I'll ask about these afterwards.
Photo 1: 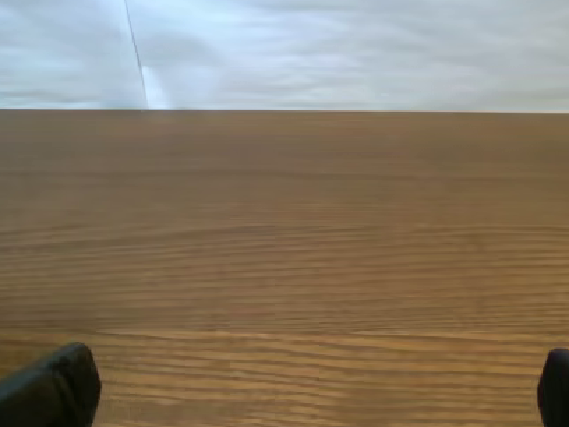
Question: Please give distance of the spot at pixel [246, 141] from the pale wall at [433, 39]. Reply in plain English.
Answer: Looks like 26.1 cm.

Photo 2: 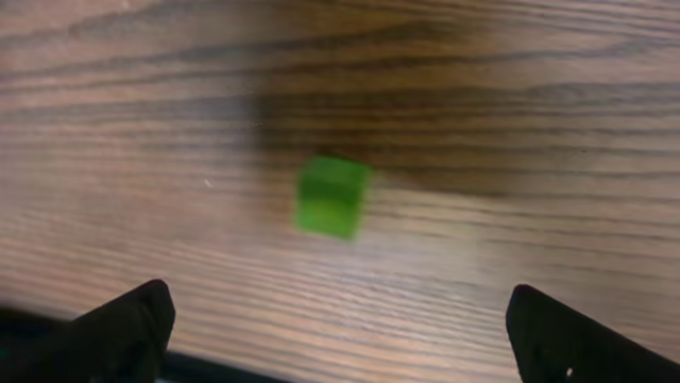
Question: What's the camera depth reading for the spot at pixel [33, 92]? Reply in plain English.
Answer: 17.5 cm.

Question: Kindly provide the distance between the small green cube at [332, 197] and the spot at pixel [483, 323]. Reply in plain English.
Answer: Around 10.5 cm.

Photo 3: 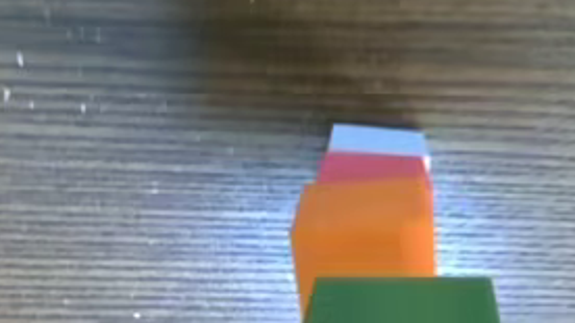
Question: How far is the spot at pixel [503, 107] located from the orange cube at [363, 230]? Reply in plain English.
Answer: roughly 8.0 cm

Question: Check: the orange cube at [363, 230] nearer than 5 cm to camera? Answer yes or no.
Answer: No.

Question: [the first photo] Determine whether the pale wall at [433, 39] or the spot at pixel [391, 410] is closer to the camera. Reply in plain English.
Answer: the spot at pixel [391, 410]

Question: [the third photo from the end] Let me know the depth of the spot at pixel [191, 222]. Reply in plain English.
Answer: It's about 42.2 cm away.

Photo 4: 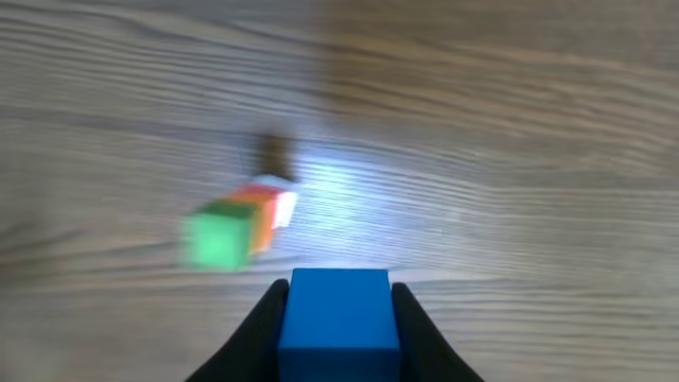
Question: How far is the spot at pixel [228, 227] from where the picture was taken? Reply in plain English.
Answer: That's 16.1 cm.

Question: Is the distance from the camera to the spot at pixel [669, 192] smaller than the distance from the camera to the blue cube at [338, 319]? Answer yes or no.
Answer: No.

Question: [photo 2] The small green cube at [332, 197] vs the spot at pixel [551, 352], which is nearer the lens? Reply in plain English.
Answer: The closer one is the spot at pixel [551, 352].

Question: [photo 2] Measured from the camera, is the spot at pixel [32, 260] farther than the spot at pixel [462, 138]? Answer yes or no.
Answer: Yes.

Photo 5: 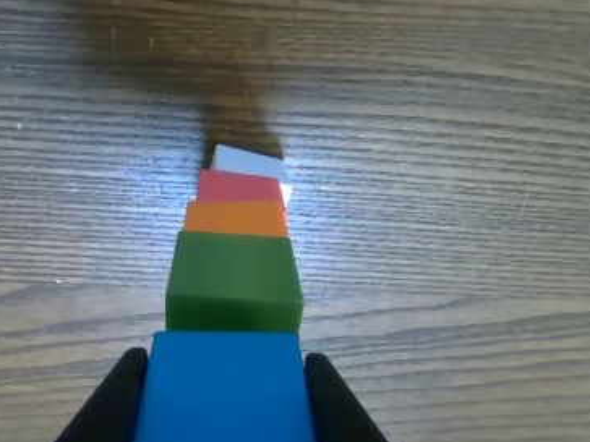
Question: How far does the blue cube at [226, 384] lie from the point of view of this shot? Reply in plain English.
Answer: 7.8 cm from the camera.

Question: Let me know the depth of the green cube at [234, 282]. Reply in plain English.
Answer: 10.3 cm, roughly.

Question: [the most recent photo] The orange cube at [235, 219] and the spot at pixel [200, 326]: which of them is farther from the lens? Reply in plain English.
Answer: I think the orange cube at [235, 219].

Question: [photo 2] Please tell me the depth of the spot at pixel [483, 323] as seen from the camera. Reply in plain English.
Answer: 17.4 cm.

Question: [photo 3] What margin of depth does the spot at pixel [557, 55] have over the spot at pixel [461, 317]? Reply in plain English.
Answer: By about 9.4 cm.

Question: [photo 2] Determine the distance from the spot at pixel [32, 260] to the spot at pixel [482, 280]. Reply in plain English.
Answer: About 26.8 cm, straight-line.

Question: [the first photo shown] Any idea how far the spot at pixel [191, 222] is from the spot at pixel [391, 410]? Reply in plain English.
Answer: About 24.3 cm.

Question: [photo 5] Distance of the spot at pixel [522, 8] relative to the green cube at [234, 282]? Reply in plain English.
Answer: Approximately 14.5 cm.

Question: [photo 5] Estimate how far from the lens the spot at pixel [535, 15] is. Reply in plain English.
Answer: Somewhere near 18.7 cm.

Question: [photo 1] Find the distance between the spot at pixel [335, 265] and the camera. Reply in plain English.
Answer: About 36.7 cm.

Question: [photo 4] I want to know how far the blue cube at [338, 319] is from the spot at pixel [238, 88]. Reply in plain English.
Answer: Just about 20.6 cm.

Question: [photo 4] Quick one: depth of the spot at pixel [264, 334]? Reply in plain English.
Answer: Close to 6.8 cm.

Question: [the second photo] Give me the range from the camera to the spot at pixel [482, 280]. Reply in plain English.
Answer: 16.6 cm or so.

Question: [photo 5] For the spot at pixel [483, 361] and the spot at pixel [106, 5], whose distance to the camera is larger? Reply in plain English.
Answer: the spot at pixel [483, 361]

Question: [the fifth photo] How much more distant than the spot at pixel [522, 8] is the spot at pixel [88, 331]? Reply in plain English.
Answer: I'd say 3.2 cm.

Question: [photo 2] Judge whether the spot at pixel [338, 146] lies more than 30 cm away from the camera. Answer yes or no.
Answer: No.

